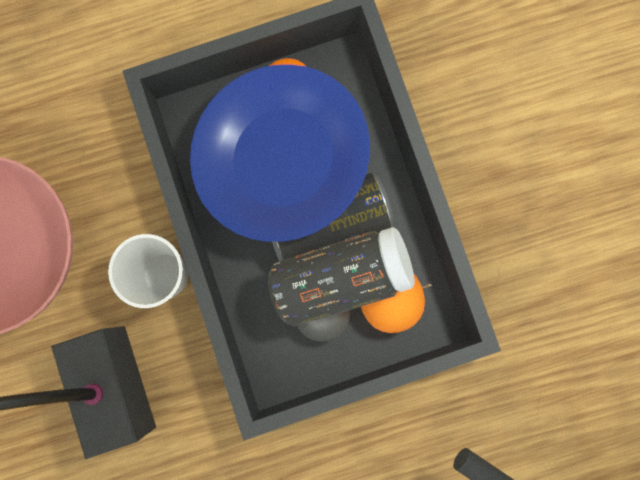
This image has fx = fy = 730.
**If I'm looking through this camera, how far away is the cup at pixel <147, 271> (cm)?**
77.8

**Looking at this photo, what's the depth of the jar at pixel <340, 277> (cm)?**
65.4

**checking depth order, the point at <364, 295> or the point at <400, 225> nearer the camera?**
point at <364, 295>

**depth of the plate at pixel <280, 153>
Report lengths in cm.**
72.6

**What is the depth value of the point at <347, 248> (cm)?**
66.1

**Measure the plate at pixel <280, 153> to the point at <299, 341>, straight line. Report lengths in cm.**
19.9

